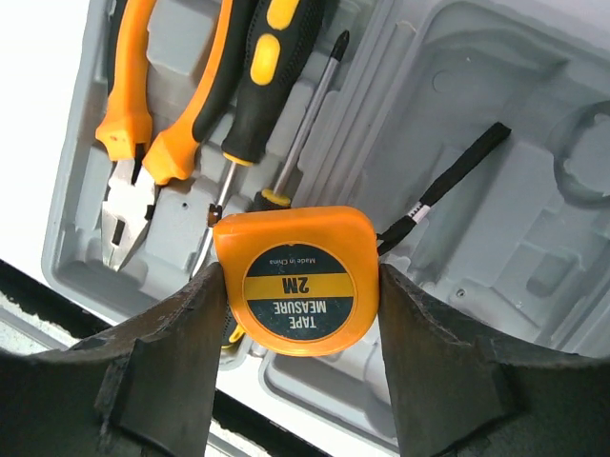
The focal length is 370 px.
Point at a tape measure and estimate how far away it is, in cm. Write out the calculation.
Position in the image: (301, 276)
Edges: (227, 287), (377, 277)
Size in pixels = sqrt((377 - 227)**2 + (287 - 277)**2) = 150 px
Actual size ~ 5.5 cm
Distance = focal length * actual size / size in pixels = 370 * 5.5 / 150 = 13.6 cm
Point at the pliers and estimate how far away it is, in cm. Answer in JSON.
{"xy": [147, 166], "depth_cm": 17.2}
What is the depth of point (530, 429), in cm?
5.5
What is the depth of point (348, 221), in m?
0.126
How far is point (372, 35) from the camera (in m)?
0.142
